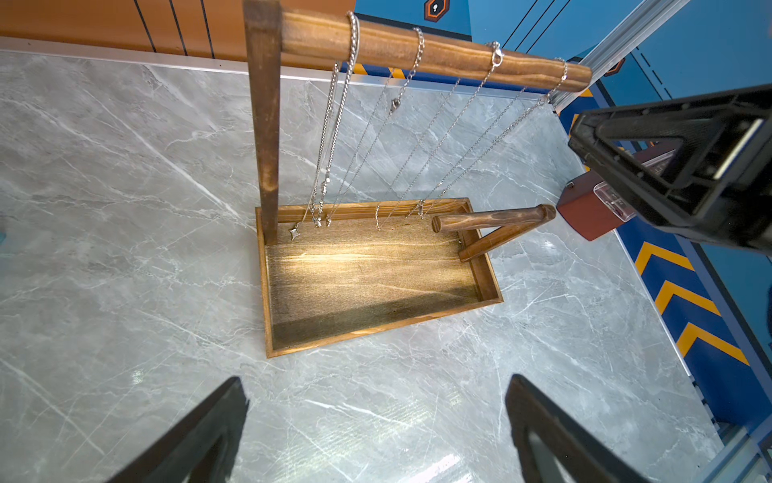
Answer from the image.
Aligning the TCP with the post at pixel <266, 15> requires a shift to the left.
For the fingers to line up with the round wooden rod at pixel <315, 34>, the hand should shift 28 millimetres to the left.
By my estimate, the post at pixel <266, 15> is 111 millimetres from the camera.
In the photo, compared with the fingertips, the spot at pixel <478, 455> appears lower.
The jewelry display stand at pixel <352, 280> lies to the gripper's left.
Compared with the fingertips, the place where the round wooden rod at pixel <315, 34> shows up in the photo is higher.
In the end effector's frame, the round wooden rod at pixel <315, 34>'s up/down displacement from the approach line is 109 millimetres up.
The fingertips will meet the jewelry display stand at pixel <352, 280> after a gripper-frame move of 31 millimetres to the left, 113 millimetres down and 220 millimetres forward.
